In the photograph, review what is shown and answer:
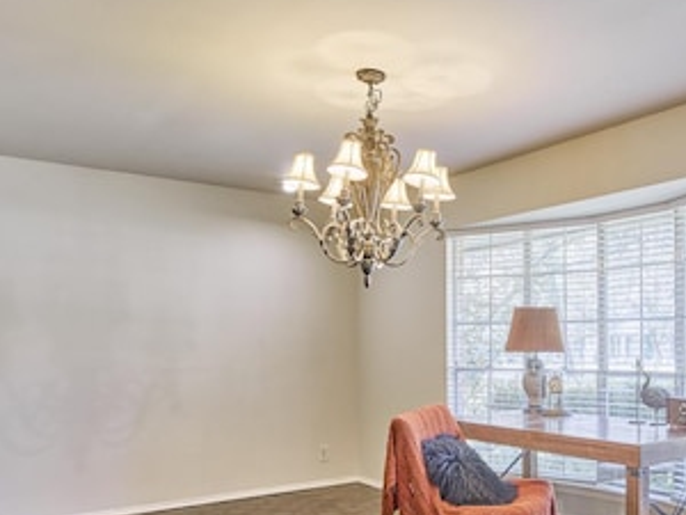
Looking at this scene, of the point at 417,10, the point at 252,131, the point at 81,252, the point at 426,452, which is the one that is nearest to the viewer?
the point at 417,10

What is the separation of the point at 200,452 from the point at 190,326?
3.30 ft

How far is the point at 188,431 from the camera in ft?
18.3

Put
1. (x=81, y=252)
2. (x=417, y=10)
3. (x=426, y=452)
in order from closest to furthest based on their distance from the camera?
(x=417, y=10)
(x=426, y=452)
(x=81, y=252)

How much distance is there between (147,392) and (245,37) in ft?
10.7

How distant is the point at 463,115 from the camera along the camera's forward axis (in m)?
3.91

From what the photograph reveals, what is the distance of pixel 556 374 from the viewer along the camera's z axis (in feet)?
14.2

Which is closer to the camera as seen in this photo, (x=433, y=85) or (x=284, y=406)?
(x=433, y=85)

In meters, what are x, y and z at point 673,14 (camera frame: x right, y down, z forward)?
(1.30, -0.95, 2.60)

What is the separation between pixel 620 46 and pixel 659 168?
3.21ft

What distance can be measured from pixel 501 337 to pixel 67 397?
10.4 feet

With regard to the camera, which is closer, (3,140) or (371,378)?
(3,140)

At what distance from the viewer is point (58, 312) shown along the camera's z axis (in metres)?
5.31

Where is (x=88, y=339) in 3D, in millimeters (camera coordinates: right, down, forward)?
(-1807, 635, 5371)

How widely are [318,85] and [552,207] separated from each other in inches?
69.5

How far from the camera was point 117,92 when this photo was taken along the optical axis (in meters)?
3.91

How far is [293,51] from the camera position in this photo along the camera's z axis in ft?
10.5

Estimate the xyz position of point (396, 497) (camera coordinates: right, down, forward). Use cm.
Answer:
(27, 121, 330)

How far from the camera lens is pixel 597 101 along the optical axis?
3.57 metres

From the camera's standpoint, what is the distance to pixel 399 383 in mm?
5710

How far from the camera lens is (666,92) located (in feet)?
11.1

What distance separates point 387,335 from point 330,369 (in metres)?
0.64

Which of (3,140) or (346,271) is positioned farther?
(346,271)
